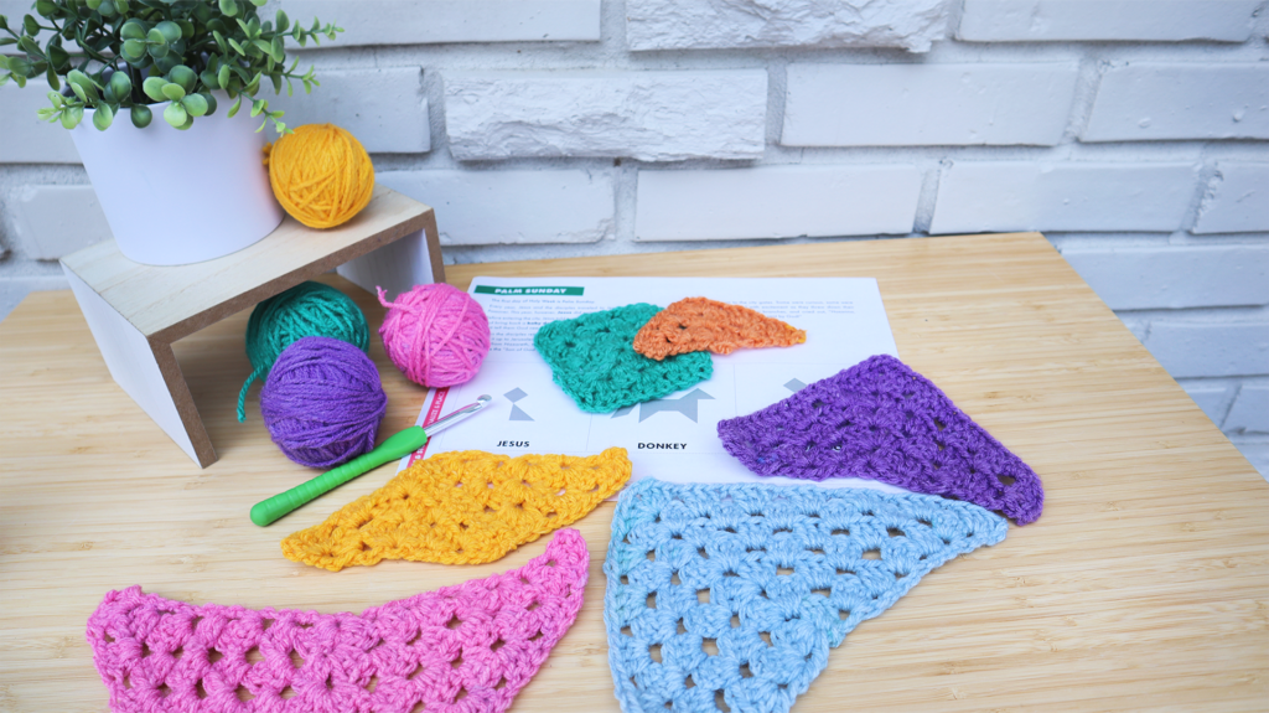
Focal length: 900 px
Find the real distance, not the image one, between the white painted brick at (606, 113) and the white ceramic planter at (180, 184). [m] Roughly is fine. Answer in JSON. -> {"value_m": 0.25}
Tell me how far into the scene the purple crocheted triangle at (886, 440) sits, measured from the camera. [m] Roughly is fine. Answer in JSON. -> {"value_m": 0.45}
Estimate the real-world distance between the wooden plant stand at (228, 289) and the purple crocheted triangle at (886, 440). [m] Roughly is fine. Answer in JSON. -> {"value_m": 0.33}
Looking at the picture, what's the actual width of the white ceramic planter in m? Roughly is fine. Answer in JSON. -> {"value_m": 0.10}
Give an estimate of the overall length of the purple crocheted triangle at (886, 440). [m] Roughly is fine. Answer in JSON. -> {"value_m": 0.16}
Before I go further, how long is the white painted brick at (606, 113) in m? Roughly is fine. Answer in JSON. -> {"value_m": 0.20}
